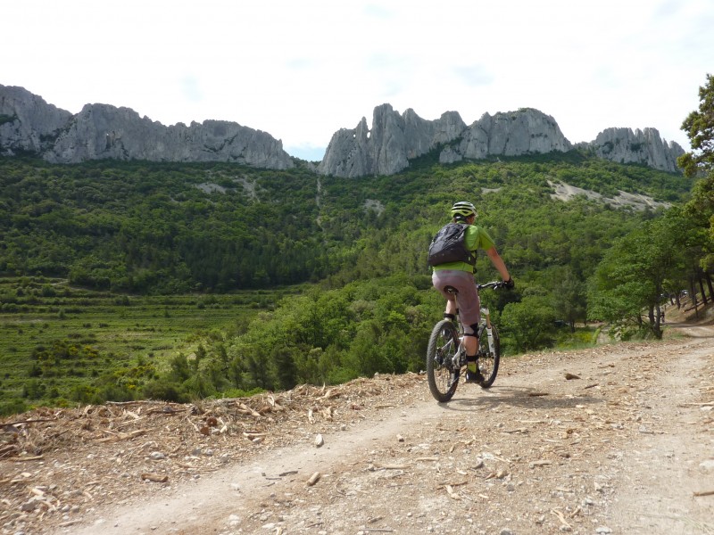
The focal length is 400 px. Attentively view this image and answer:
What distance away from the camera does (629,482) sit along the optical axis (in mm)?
3158

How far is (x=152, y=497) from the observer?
344cm

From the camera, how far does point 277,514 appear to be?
3.06m

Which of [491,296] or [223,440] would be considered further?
[491,296]

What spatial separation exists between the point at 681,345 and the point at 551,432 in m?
12.4

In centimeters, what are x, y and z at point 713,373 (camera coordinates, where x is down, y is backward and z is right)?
(202, -766, 681)

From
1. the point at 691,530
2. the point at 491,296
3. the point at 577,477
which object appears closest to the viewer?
the point at 691,530

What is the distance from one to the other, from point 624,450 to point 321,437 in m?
3.15

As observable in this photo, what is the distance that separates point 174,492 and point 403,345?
135 feet

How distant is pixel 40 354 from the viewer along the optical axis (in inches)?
2977

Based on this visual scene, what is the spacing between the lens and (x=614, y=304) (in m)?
25.7

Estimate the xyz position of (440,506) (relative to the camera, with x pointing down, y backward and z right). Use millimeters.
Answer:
(1790, -2996, 623)

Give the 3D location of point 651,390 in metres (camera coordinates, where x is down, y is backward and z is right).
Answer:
(1.95, -6.36, 4.68)

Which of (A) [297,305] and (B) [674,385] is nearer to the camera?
(B) [674,385]

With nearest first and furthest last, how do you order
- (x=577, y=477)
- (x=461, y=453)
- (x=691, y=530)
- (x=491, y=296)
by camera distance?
(x=691, y=530) < (x=577, y=477) < (x=461, y=453) < (x=491, y=296)

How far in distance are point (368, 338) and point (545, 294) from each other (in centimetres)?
3464

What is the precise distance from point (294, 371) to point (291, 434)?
44677 mm

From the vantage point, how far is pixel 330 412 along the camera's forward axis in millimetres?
5758

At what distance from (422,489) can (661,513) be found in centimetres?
163

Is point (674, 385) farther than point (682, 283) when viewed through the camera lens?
No

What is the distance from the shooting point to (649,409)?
5.23 meters

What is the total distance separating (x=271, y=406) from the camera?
5.70 metres

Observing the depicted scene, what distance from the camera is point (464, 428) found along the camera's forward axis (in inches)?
190
